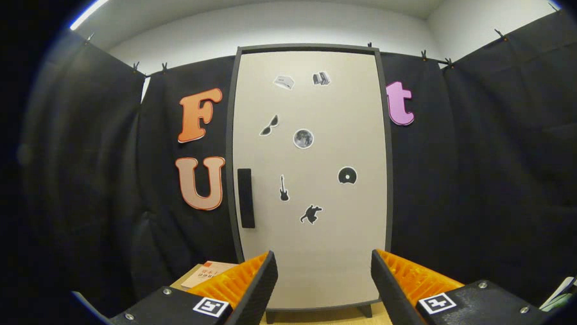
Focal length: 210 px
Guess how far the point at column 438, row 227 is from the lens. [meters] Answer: Roughly 0.906 m.
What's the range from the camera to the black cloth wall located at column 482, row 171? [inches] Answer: Roughly 28.9 in.
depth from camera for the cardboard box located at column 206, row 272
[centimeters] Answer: Roughly 65.7 cm.
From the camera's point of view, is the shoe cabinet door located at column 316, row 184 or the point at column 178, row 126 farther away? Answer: The point at column 178, row 126.
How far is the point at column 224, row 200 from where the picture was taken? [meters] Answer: Roughly 0.982 m.
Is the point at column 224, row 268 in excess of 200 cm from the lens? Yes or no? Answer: No.
